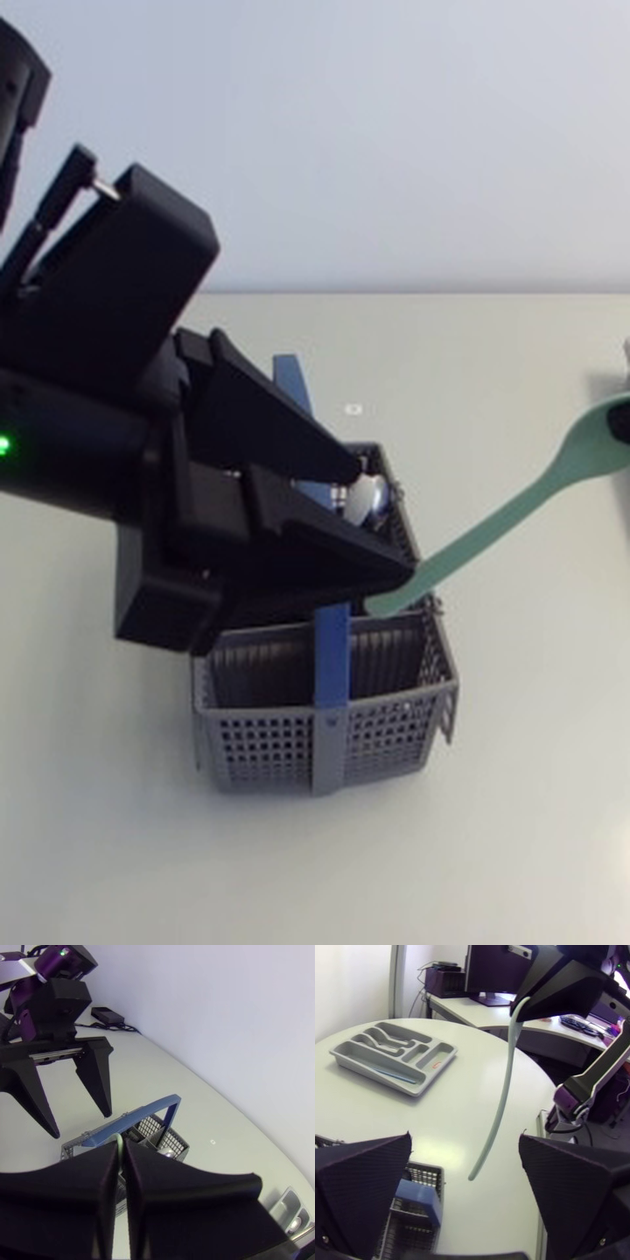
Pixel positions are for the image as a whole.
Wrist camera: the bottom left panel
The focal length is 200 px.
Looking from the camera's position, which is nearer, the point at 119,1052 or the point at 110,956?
the point at 119,1052

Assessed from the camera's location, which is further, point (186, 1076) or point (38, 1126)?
point (186, 1076)

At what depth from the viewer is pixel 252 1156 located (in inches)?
24.55

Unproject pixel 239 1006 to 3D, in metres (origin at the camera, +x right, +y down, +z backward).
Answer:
(0.345, -0.377, -0.688)

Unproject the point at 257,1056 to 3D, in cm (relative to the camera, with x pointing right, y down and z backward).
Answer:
(40.3, -17.2, -70.3)

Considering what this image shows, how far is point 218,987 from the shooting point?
0.720m

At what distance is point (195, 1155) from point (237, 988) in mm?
646

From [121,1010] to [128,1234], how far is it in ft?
4.114

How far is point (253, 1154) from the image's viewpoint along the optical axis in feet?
2.072

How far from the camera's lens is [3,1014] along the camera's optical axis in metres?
0.870

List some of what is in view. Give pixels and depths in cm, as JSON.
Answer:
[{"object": "basket", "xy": [157, 1133], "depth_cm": 43.0}]

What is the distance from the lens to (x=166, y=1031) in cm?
99.6

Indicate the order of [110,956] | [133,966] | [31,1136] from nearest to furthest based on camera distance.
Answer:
[31,1136] → [133,966] → [110,956]

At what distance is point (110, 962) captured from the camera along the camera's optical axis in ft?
3.736

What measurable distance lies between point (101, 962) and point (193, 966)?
2.847 ft

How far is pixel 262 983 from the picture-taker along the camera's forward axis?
0.580m

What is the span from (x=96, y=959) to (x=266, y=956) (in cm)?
130.1

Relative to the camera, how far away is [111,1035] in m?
1.019
